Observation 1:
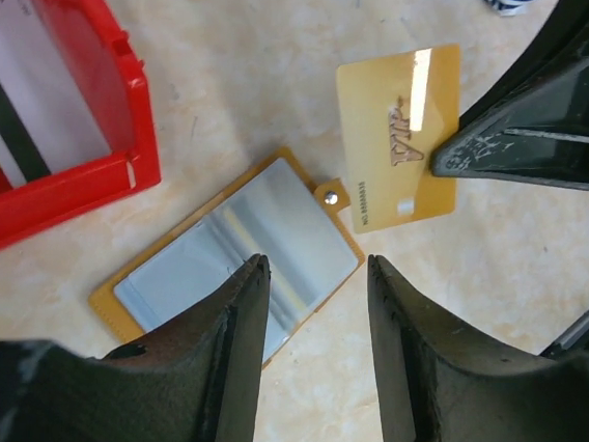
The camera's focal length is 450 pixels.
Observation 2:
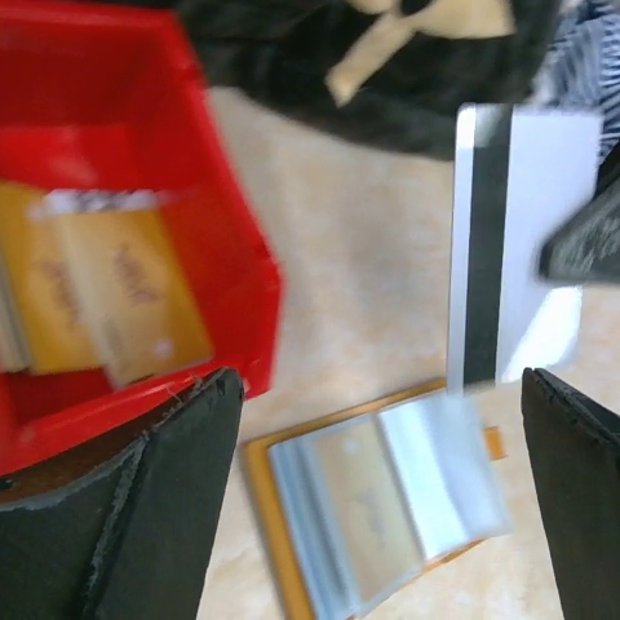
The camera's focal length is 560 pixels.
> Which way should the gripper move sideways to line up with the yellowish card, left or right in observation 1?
right
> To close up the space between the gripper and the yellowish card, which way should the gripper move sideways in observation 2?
left
